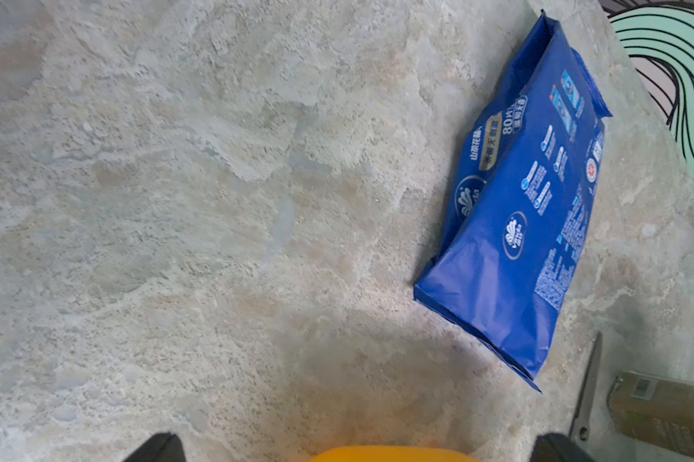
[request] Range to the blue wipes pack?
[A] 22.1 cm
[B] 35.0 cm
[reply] [A]
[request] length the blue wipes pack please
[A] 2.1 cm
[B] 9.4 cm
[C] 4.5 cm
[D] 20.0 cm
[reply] [D]
